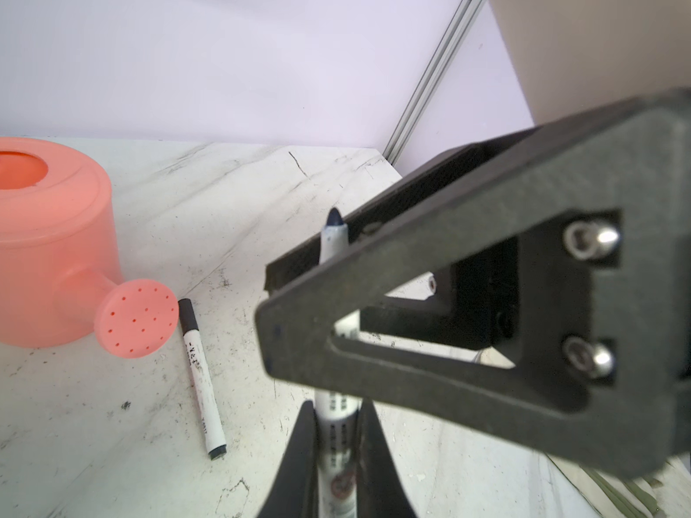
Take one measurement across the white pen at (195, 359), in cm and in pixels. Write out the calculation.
Actual size ~ 13.6 cm
Opposite edges: (181, 299), (219, 456)
Size in pixels = sqrt((219 - 181)**2 + (456 - 299)**2) = 162 px
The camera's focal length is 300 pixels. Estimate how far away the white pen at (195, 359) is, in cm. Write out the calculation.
Distance = focal length * actual size / size in pixels = 300 * 13.6 / 162 = 25.2 cm
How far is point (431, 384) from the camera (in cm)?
6.1
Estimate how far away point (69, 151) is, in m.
0.219
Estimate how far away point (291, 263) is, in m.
0.091
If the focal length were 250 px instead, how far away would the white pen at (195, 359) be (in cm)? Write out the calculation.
Distance = focal length * actual size / size in pixels = 250 * 13.6 / 162 = 21.0 cm
